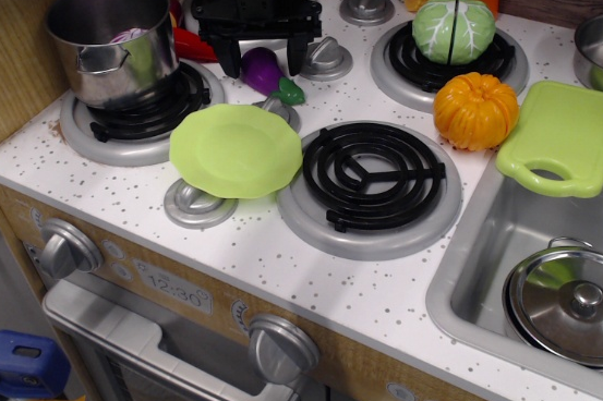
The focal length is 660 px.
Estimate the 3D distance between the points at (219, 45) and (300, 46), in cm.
6.6
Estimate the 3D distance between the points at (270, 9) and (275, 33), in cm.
3.2
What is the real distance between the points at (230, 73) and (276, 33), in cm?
5.8
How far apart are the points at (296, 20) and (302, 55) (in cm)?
3.0
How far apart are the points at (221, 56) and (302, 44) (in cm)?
6.8
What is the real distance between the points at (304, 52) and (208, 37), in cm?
8.0
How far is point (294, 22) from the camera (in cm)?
53.4
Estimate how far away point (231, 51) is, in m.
0.553
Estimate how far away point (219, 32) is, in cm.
53.5
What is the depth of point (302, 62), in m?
0.561
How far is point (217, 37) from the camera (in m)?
0.534
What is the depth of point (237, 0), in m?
0.505
